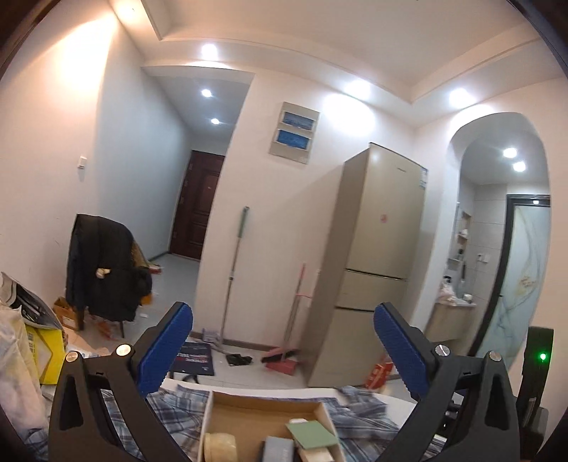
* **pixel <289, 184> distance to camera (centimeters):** 165
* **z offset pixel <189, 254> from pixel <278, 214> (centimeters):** 237
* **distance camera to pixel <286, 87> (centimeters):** 156
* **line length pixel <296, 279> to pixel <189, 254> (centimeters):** 303
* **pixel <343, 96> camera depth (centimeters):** 163
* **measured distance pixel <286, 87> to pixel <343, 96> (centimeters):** 53
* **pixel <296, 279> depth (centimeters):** 171
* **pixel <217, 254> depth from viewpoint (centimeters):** 161
